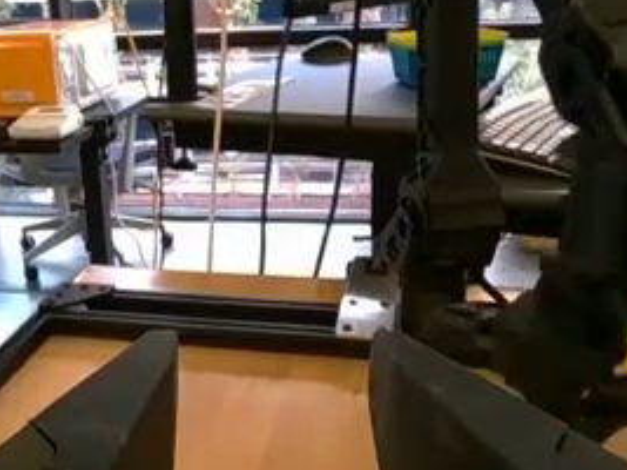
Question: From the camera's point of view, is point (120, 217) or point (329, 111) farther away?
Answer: Point (120, 217)

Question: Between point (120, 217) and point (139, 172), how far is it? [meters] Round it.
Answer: ~0.2 m

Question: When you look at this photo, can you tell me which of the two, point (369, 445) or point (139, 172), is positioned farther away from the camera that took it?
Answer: Point (139, 172)

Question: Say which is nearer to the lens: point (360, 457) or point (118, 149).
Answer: Point (360, 457)

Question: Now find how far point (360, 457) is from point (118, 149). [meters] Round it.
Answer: ~2.1 m

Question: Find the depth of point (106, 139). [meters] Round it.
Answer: ~2.3 m

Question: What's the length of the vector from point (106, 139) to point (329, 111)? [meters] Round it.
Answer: ~1.4 m

